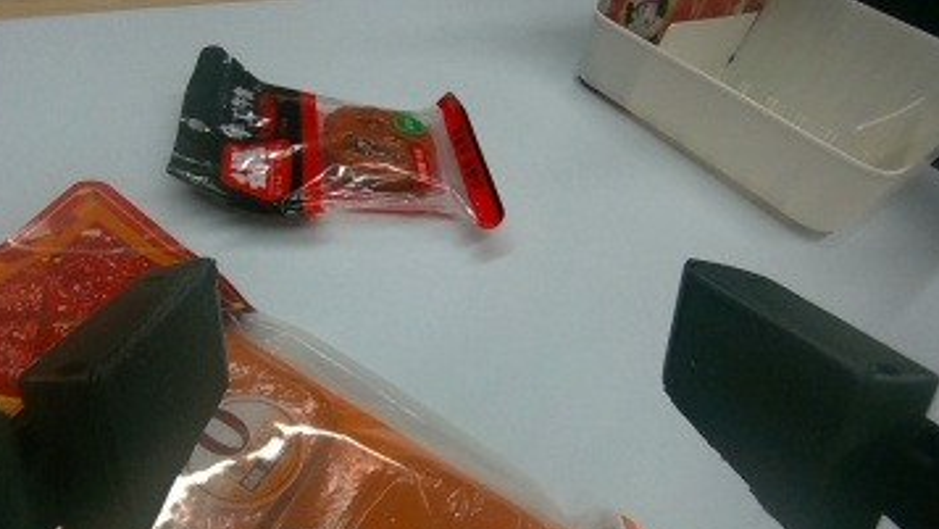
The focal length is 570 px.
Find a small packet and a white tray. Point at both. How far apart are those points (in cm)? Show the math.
Small packet: at (290, 151), depth: about 27.6 cm
White tray: at (808, 96), depth: about 42.5 cm
Gap in the image plane: about 36.7 cm
Depth gap = 42.5 - 27.6 = 14.9 cm
Distance = sqrt(gap in the image plane^2 + depth gap^2) = sqrt(36.7^2 + 14.9^2) = 39.6 cm
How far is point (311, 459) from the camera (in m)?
0.168
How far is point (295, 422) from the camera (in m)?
0.174
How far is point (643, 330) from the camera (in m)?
0.266
